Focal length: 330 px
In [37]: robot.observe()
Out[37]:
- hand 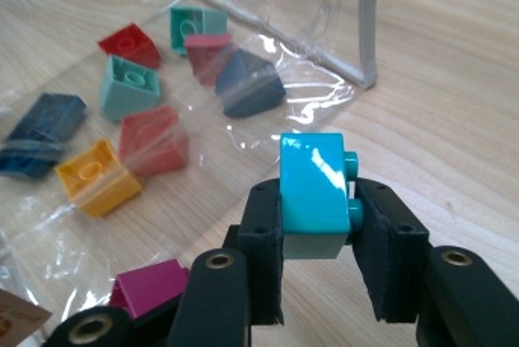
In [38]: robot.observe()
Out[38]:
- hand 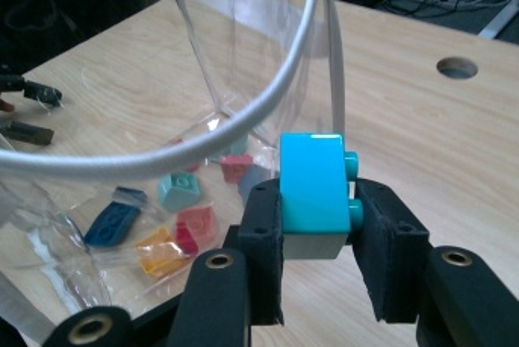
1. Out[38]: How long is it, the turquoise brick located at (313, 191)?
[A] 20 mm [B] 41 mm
[B] 41 mm
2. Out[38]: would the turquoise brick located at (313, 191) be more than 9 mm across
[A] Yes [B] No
[A] Yes
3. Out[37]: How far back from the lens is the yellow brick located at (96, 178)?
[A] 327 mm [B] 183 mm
[B] 183 mm
